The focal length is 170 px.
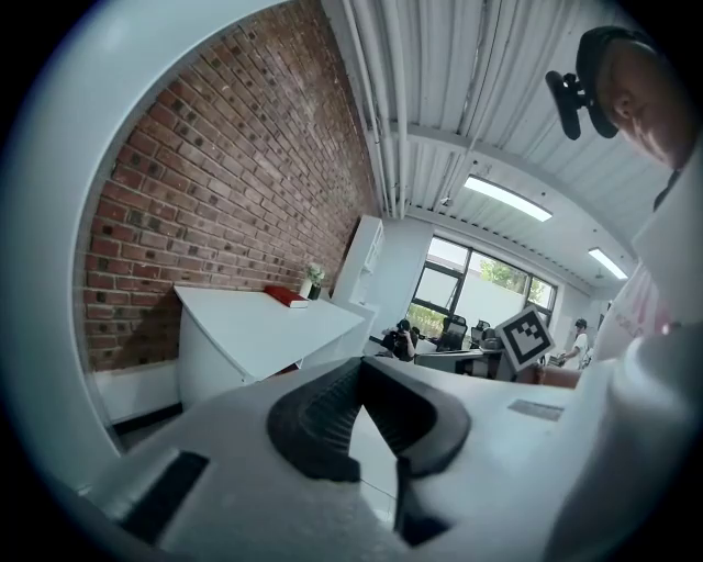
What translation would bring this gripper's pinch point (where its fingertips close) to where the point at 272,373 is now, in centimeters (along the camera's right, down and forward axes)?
(-22.5, 20.0, 25.8)

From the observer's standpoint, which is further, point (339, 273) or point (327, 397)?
point (339, 273)

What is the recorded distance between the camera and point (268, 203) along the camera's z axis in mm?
852

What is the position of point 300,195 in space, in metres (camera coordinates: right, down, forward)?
(-0.395, -0.572, 1.070)

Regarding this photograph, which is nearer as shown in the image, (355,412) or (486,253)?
(355,412)

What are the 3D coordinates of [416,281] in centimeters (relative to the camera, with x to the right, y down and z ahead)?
(117.9, 9.6, 312.5)

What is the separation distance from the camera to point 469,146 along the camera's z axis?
3.979 ft

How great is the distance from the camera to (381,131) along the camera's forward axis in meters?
1.369

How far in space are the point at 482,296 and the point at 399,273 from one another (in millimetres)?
1929

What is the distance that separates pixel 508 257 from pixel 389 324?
2903mm

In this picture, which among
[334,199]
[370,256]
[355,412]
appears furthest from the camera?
[370,256]

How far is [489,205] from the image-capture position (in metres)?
2.144

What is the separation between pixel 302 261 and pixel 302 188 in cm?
60.4

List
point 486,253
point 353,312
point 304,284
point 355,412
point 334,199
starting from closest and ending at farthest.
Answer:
point 355,412 → point 304,284 → point 334,199 → point 353,312 → point 486,253

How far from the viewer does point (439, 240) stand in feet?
11.025

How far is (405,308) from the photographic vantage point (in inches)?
122.35

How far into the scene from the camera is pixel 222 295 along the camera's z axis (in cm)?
67.8

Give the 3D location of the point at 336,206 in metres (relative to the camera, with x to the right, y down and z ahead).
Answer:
(-0.198, -0.702, 1.582)

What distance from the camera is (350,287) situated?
82.19 inches

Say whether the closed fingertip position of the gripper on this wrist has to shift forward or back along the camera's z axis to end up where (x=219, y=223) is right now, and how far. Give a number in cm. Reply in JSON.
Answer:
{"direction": "forward", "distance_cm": 51.2}

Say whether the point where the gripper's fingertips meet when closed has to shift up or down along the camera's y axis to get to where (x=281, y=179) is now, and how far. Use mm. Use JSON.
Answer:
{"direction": "up", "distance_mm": 637}

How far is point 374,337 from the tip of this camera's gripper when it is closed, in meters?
3.219

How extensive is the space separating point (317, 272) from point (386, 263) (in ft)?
7.134

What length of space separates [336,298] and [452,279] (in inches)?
100.78

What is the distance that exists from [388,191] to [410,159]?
598 millimetres

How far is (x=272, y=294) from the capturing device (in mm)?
1022

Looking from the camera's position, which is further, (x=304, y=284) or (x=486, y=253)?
(x=486, y=253)
